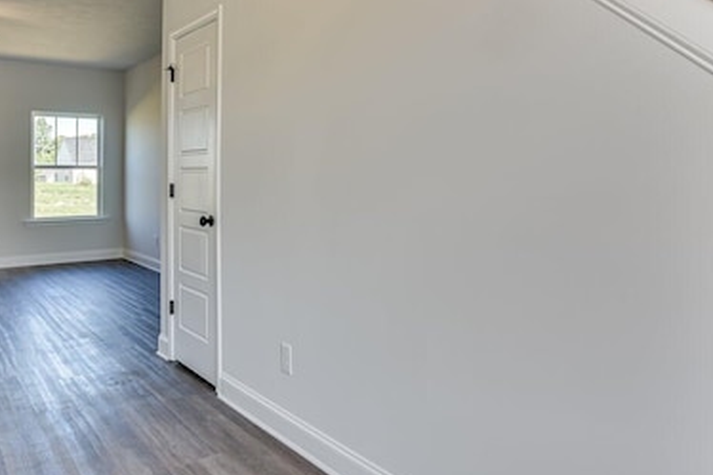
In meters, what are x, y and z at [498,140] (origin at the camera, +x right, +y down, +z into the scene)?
(0.42, -0.28, 1.60)

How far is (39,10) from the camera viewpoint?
5.46 meters

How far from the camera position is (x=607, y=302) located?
1.37 metres

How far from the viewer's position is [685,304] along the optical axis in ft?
3.99

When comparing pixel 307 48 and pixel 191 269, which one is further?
pixel 191 269

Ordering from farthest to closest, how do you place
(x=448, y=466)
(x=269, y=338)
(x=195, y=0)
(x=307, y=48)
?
(x=195, y=0)
(x=269, y=338)
(x=307, y=48)
(x=448, y=466)

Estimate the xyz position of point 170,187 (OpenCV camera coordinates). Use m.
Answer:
(-1.20, -0.35, 3.98)

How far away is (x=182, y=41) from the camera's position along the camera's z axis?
3762 millimetres

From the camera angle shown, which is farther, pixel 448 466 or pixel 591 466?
pixel 448 466

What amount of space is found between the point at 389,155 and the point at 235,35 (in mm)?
1500

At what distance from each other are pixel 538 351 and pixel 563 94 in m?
0.71

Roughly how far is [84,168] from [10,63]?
1.62 meters

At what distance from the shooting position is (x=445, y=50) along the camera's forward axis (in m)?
1.76

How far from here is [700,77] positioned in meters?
1.13

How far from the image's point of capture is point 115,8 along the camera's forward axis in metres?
5.31

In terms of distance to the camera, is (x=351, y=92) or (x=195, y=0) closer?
(x=351, y=92)

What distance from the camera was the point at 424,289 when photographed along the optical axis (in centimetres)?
191

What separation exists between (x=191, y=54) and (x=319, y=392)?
2272mm

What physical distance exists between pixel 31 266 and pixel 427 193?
792cm

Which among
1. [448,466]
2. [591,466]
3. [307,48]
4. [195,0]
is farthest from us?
[195,0]

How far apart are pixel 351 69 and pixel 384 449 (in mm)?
1419

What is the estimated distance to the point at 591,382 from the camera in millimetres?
1430

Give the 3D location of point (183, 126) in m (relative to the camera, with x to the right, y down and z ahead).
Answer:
(-1.07, -0.72, 3.79)
